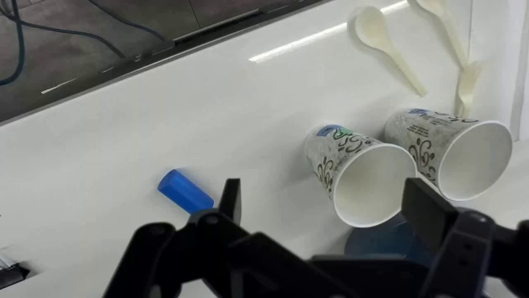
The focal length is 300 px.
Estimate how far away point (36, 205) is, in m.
0.336
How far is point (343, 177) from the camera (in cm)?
35.1
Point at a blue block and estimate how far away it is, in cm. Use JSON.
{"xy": [177, 187], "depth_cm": 32.5}
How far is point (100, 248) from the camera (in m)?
0.373
